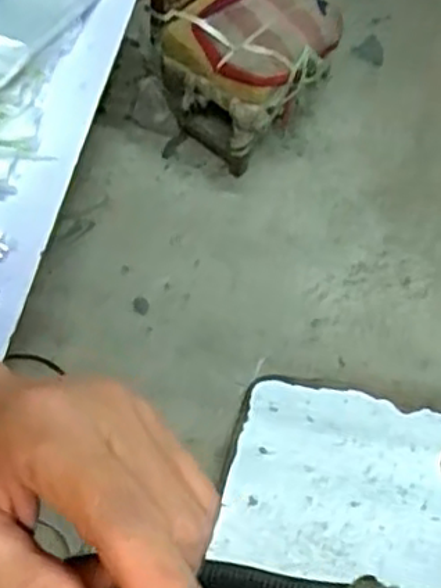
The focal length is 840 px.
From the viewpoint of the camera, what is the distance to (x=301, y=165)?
1.778 metres

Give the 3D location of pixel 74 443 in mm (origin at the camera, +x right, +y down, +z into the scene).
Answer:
(-40, 41, 228)

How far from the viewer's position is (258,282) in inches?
62.64

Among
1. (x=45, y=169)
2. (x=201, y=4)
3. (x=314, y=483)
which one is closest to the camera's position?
(x=45, y=169)

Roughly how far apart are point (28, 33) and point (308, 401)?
77.4 cm

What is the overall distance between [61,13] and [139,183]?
1.744 ft

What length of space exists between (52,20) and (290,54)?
1.558ft

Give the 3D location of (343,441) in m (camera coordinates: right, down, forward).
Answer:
(0.211, 0.254, 1.445)

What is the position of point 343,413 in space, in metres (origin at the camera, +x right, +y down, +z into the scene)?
(0.215, 0.210, 1.471)

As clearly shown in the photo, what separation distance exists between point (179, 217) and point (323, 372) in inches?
17.62

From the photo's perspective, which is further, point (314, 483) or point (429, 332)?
point (429, 332)

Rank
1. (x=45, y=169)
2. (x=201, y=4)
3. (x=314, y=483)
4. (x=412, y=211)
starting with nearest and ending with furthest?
(x=45, y=169) → (x=314, y=483) → (x=201, y=4) → (x=412, y=211)

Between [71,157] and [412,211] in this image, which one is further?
[412,211]

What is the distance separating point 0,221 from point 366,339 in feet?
2.273

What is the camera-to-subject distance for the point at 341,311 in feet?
5.129

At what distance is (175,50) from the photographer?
1551 millimetres

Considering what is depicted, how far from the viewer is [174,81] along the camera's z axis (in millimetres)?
1638

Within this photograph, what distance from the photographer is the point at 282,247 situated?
67.10 inches

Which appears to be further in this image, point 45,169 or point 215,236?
point 215,236

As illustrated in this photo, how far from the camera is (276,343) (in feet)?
4.929

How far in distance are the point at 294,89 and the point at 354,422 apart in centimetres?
61.8

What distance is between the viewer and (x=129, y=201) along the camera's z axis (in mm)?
1767

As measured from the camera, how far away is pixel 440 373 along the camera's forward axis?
5.118ft
